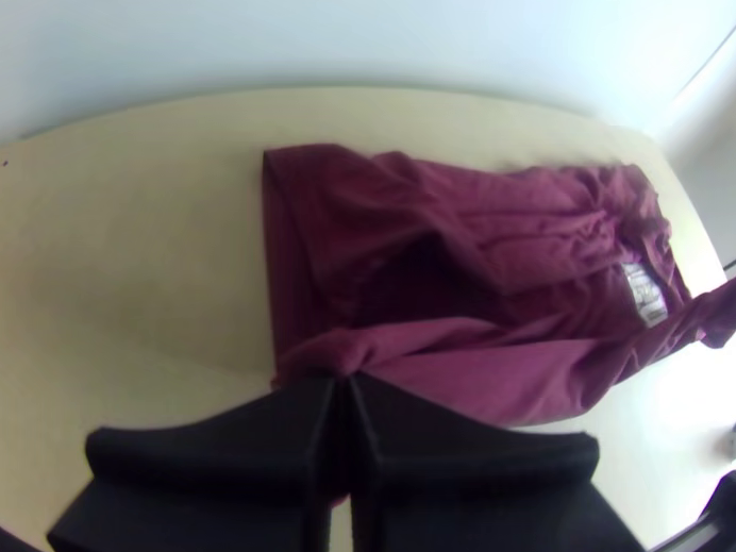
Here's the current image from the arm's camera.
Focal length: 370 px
<question>Could you work out the distance between the spot at pixel column 48, row 150 and the spot at pixel column 484, row 9 (millimeters)? Roughly is fine.</question>
<answer>560 mm</answer>
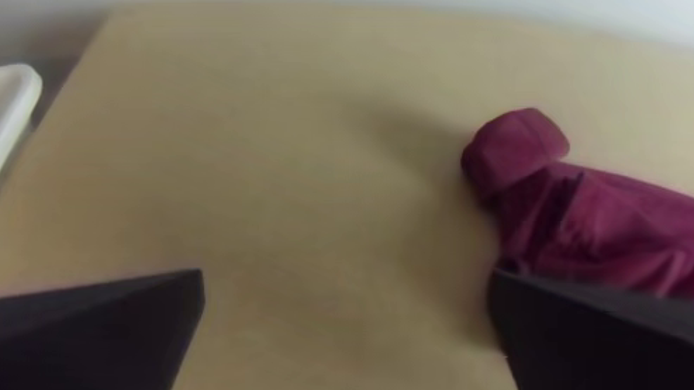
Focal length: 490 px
<question>Could you work out the distance between the basket located at column 13, row 99 and the table located at column 294, row 152 (millimeters)? Roughly is fine.</question>
<answer>275 mm</answer>
